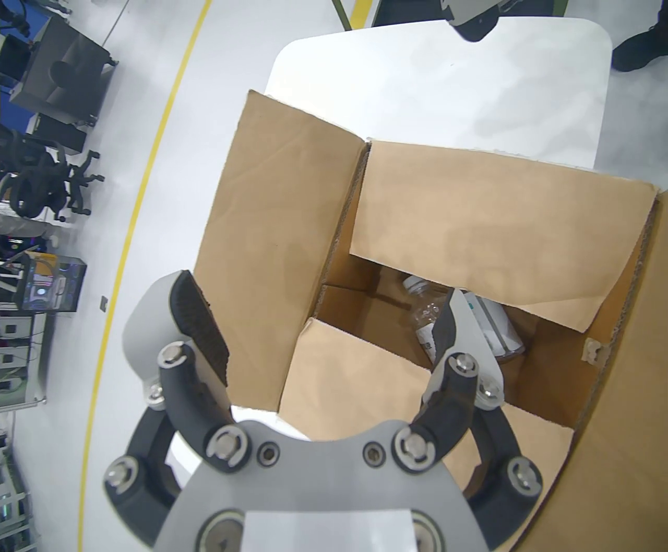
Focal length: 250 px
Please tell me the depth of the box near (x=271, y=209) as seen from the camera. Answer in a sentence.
Its depth is about 9.8 inches.

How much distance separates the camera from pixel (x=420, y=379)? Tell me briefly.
8.3 inches from the camera.

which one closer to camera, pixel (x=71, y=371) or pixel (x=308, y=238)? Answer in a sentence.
Pixel (x=308, y=238) is closest.

